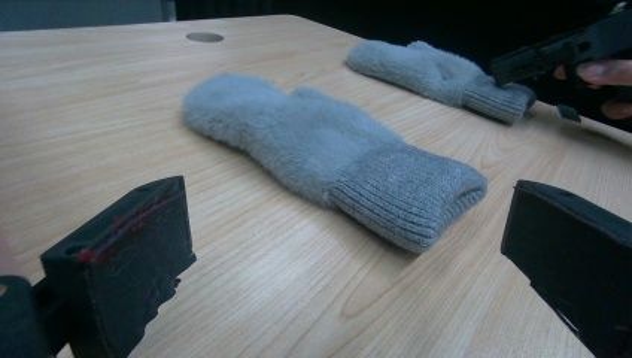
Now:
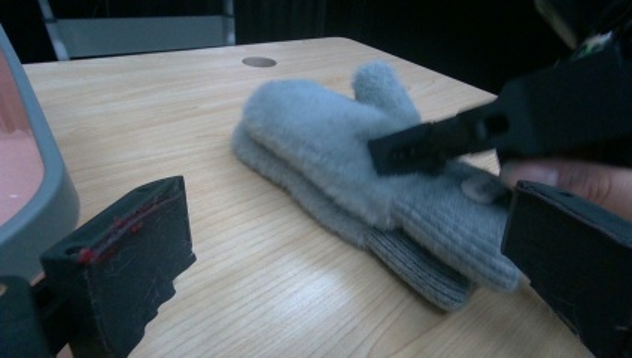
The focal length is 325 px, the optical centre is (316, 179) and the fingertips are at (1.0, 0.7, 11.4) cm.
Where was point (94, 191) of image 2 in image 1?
[17, 170]
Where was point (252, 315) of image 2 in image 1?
[215, 283]
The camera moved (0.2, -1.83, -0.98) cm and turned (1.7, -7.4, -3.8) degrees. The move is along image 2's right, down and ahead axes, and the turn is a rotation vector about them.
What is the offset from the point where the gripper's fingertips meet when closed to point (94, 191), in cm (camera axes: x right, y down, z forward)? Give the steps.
Same point in image 1: (17, 170)
Lens distortion: small
Without the rotation = (17, 170) rotated by (-1.7, 7.4, 3.8) degrees = (88, 164)
Disparity in y = 164 - 191 = -27 px
Pixels from centre = 164 - 179 = -15 px
Depth = (focal length × move down - pixels from centre × move ahead) / disparity = (325 × (-1.83) - (-15) × (-0.98)) / (-27) = (-594.75 - 14.7) / (-27) = -609.45 / (-27) = 22.6 cm
Right of the camera ≈ -15.6 cm
Down from the camera ≈ 0.9 cm
Offset = (right, down, depth) - fingertips = (-15.6, 0.9, 22.6) - (1.0, 0.7, 11.4) = (-16.6, 0.2, 11.2) cm
Is that point where the fingertips would close? no
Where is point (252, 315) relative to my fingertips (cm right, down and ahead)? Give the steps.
Same point in image 1: (215, 283)
Lens distortion: small
Without the rotation = (215, 283) rotated by (-1.7, 7.4, 3.8) degrees = (252, 285)
Disparity in y = 285 - 315 = -30 px
Pixels from centre = 285 - 179 = 106 px
Depth = (focal length × move down - pixels from centre × move ahead) / disparity = (325 × (-1.83) - 106 × (-0.98)) / (-30) = (-594.75 - (-103.88)) / (-30) = -490.87 / (-30) = 16.4 cm
Right of the camera = (x - centre x) × depth / focal length = (252 - 316) × 16.4 / 325 = -3.2 cm
Down from the camera = (y - centre y) × depth / focal length = (315 - 179) × 16.4 / 325 = 6.9 cm
Offset = (right, down, depth) - fingertips = (-3.2, 6.9, 16.4) - (1.0, 0.7, 11.4) = (-4.2, 6.2, 5.0) cm
Is that point where the fingertips would close? no
